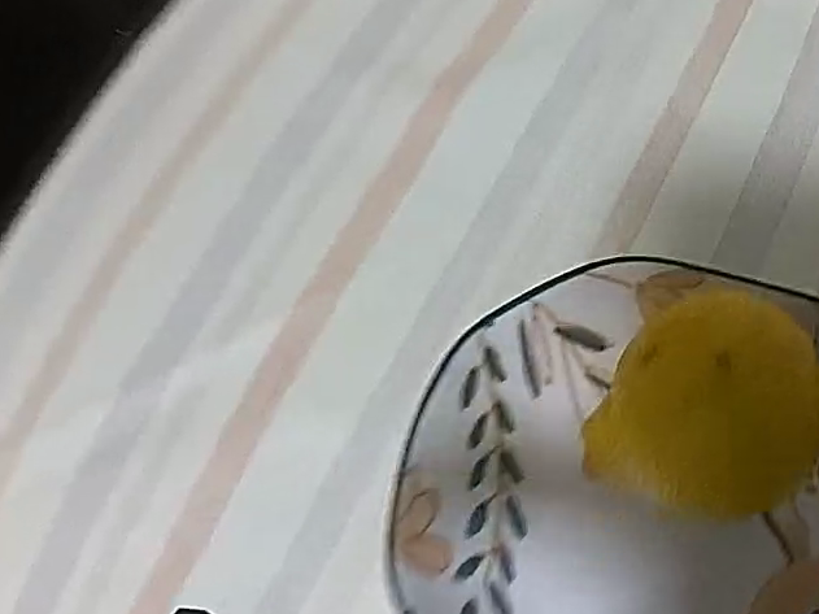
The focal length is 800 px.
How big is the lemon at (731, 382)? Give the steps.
Real size ≈ 5.8 cm
Edge pixels: (668, 505), (772, 304)
Size in pixels = √((772 − 668)² + (505 − 304)²) = 226 px
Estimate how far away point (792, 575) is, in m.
0.23
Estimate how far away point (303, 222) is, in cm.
27.0
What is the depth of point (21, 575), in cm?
24.2
